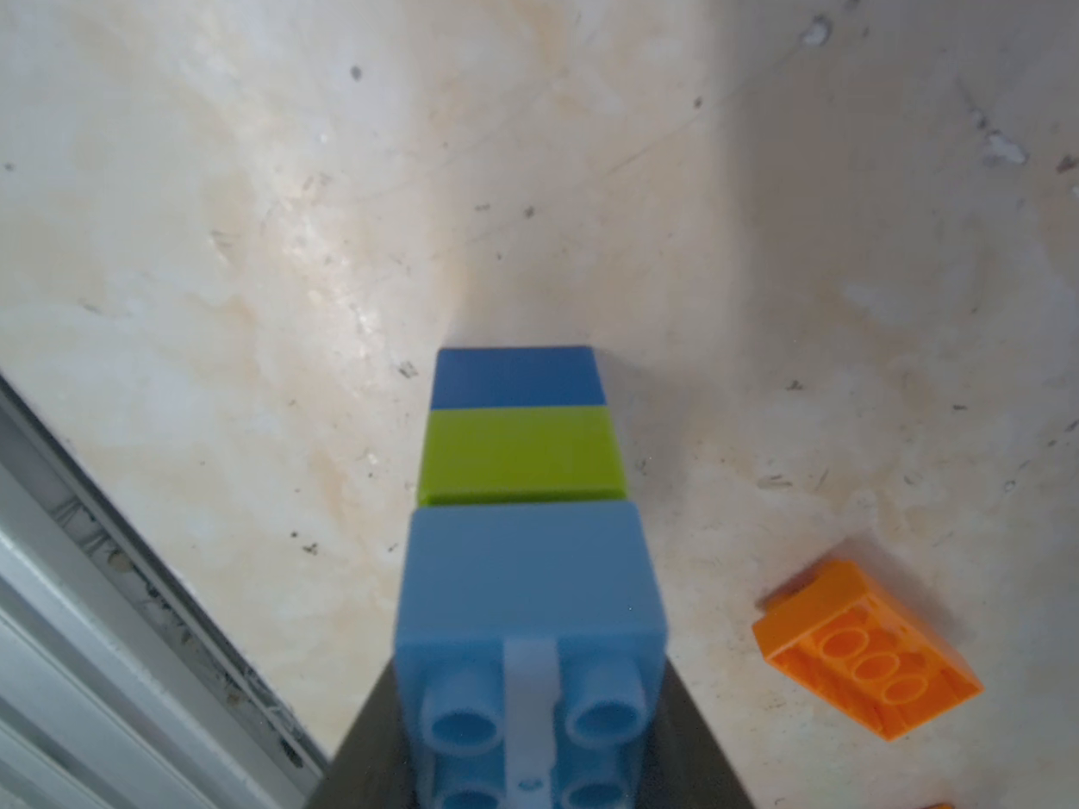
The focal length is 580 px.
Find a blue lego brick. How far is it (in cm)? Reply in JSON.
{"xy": [484, 377], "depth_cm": 10.6}
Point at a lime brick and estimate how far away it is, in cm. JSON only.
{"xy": [495, 453], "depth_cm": 8.9}
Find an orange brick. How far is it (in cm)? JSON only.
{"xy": [840, 636], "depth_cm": 15.6}
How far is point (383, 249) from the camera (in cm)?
10.5
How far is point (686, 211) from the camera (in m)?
0.105
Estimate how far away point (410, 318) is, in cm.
11.2
